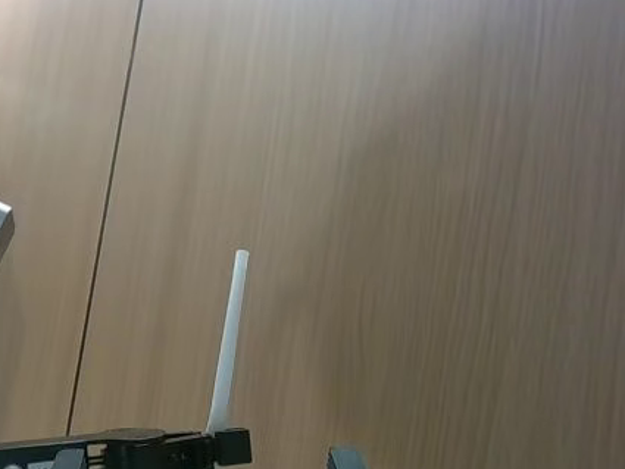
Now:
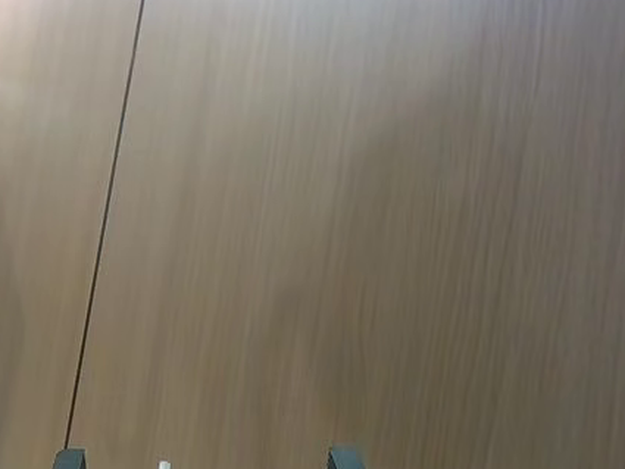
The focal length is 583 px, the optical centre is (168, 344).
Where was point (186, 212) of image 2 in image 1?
[185, 209]
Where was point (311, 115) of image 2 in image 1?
[310, 112]
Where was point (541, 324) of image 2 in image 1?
[541, 320]
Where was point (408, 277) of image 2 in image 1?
[407, 273]
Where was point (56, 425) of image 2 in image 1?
[56, 423]
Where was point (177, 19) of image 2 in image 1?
[176, 16]
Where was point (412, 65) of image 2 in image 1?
[411, 61]
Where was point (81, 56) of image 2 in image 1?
[80, 54]
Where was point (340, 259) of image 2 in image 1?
[339, 256]
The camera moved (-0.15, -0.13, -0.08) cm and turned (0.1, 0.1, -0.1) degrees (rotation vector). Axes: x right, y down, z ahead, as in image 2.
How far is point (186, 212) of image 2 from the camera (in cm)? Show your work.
Same point in image 1: (185, 209)
Lens distortion: small
Without the rotation = (185, 209) rotated by (-0.1, -0.1, 0.1) degrees = (184, 210)
Shift in x = 184 − 186 = -2 px, too small to triangulate
Depth by eye ≈ 64.3 cm
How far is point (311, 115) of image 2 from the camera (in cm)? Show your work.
Same point in image 1: (310, 112)
Lens distortion: small
Without the rotation = (310, 112) rotated by (-0.1, -0.1, 0.1) degrees = (309, 114)
Shift in x = 309 − 311 = -2 px, too small to triangulate
Depth by eye ≈ 55.0 cm
